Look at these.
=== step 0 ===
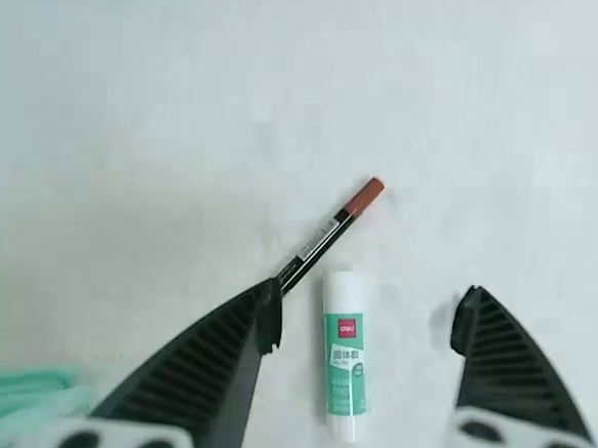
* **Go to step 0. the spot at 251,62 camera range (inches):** 11
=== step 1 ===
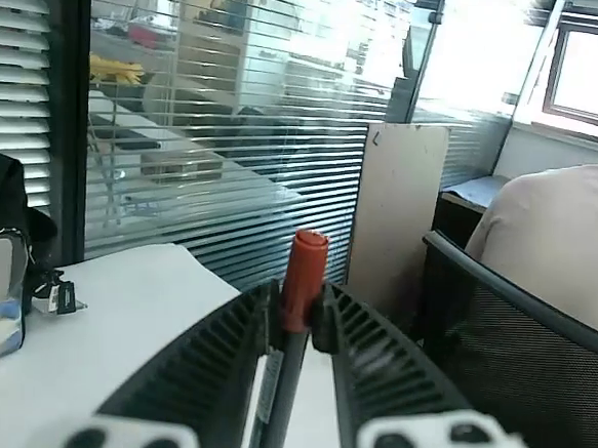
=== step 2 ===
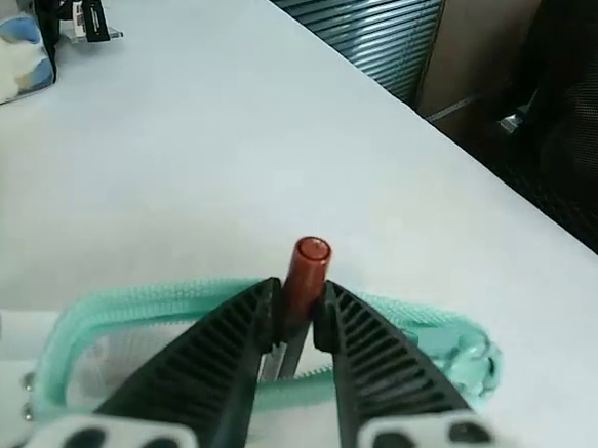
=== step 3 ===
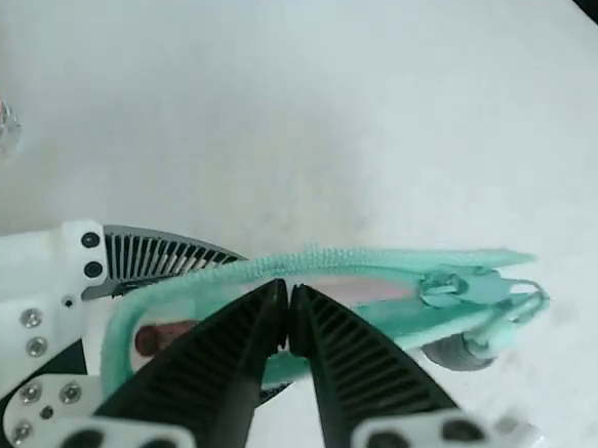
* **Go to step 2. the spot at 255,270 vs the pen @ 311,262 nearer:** pen @ 311,262
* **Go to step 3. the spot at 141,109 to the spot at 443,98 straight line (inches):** 9
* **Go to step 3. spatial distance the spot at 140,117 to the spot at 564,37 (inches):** 13
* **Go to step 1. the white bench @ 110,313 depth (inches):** 25
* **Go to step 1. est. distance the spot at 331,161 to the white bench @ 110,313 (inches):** 27
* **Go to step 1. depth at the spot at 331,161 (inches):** 46
